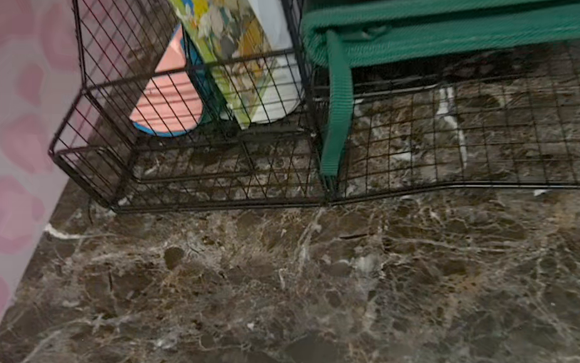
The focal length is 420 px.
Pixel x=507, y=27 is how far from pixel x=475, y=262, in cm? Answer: 11.8 centimetres
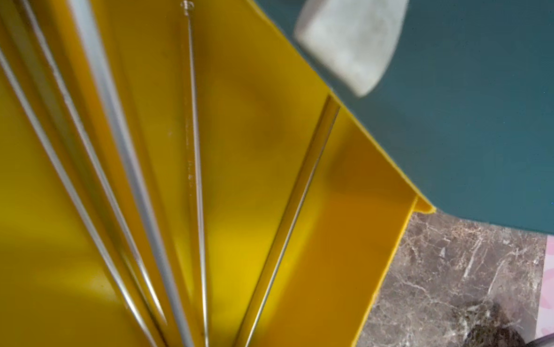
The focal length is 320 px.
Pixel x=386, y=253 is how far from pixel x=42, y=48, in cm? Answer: 14.9 centimetres
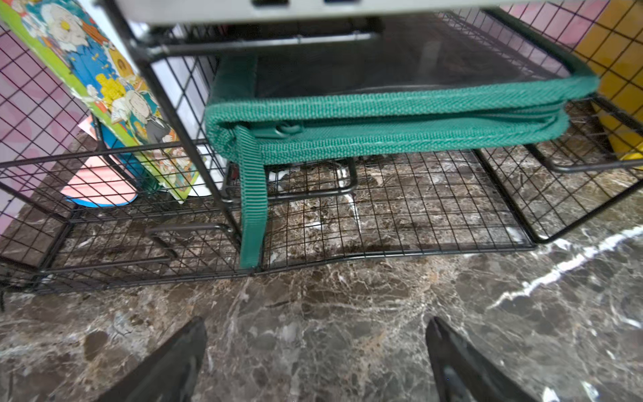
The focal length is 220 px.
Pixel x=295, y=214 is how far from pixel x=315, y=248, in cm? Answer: 3.7 centimetres
